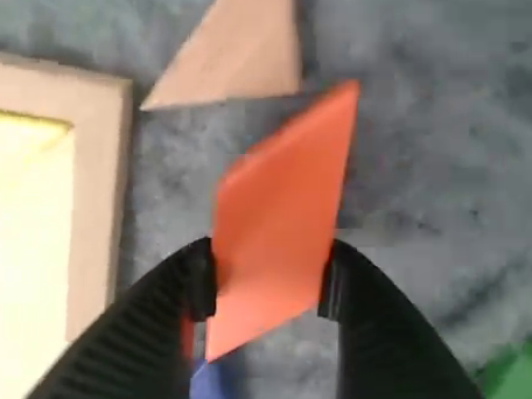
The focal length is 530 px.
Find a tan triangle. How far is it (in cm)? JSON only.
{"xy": [242, 37], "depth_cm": 10.4}
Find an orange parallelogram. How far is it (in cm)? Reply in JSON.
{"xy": [280, 209], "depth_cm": 10.8}
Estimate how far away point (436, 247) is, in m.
0.129
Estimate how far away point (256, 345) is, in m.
0.144
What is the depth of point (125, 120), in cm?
11.3
